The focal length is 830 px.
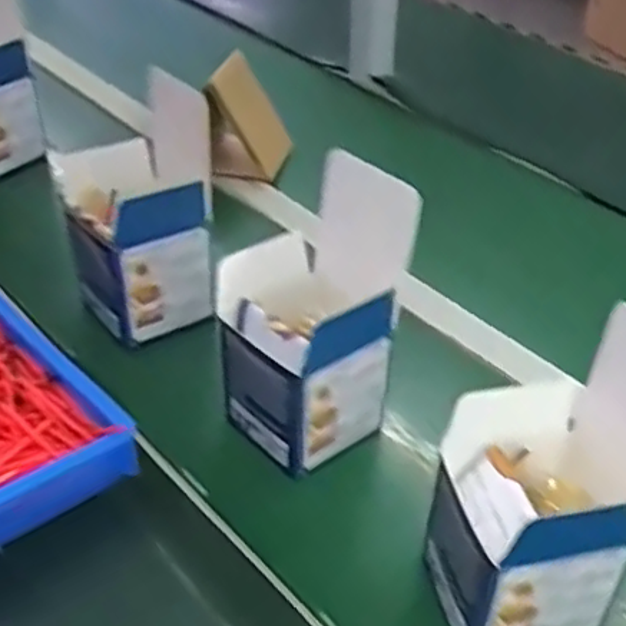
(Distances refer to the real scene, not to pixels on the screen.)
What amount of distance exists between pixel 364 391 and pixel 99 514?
0.625ft

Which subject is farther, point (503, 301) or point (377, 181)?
point (503, 301)

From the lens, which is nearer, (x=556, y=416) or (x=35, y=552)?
(x=556, y=416)

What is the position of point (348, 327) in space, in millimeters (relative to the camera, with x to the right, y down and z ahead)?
(22, 9, 504)

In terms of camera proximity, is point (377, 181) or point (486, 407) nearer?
point (486, 407)

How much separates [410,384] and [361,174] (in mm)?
503

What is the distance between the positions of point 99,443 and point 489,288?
1157 mm

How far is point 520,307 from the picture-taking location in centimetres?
155.3

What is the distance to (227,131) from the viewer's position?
101.4 cm

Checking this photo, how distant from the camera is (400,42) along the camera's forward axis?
117.0cm

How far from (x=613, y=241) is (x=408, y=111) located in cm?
45.6

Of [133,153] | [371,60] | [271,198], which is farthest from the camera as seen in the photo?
[371,60]

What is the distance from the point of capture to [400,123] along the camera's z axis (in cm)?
128.8

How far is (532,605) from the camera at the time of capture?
41.3 centimetres

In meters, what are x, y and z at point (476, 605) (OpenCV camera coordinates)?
(0.084, 0.151, 0.410)

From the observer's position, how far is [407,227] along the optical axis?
527 mm

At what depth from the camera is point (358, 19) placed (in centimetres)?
113.7

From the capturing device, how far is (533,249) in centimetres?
148.7

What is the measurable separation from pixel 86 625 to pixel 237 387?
18.2 centimetres

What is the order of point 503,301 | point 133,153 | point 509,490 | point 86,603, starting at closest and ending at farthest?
1. point 509,490
2. point 86,603
3. point 133,153
4. point 503,301

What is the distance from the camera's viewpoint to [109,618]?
51.2 centimetres

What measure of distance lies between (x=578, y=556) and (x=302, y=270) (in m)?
0.27

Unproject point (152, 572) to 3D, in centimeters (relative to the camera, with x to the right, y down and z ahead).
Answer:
(-10.3, 16.6, 52.2)
